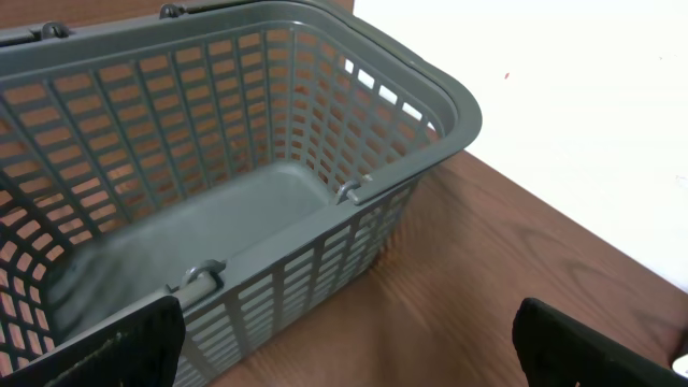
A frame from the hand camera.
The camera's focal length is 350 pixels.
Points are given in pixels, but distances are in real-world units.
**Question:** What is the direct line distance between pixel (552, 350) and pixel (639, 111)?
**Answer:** 54.6 centimeters

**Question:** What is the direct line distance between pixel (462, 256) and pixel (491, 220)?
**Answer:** 9.7 centimeters

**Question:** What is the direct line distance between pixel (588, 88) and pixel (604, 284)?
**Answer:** 29.3 centimeters

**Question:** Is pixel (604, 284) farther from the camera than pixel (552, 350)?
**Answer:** yes

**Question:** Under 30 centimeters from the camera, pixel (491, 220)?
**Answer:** no

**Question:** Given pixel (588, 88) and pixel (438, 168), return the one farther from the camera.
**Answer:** pixel (438, 168)

